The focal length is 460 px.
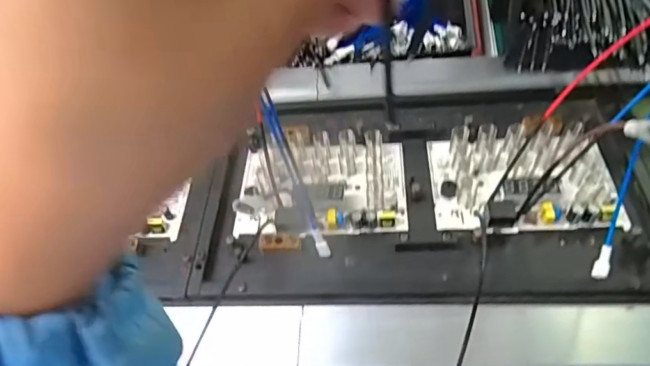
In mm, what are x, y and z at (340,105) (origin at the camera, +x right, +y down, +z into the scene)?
(14, -73, 440)

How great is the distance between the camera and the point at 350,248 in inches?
13.67

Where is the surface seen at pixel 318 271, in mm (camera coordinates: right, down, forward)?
(-4, 64, 336)

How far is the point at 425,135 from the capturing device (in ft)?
1.331

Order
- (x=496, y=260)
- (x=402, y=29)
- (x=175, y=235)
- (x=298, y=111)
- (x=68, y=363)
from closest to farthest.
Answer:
(x=68, y=363) → (x=496, y=260) → (x=175, y=235) → (x=298, y=111) → (x=402, y=29)

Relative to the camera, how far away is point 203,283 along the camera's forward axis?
1.089 ft

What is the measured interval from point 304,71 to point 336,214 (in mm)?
173

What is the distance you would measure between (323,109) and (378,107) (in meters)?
0.052

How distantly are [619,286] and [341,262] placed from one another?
183 mm

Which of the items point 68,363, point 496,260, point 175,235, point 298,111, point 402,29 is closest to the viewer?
point 68,363

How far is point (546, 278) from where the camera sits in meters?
0.317

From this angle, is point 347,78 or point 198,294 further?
point 347,78

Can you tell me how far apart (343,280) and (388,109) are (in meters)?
0.175

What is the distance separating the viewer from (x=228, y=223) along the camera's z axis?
1.230ft

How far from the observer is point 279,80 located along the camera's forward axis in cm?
45.1

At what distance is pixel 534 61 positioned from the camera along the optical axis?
14.88 inches

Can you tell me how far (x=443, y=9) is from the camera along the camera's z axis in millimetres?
524

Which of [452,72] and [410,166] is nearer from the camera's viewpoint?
[410,166]

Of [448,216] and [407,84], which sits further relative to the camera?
[407,84]

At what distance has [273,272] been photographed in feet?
1.104

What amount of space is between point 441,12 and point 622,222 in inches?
11.94

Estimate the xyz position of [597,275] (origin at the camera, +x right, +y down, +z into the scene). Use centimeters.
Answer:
(18.4, 6.2, 31.1)

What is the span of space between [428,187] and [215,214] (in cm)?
17.4
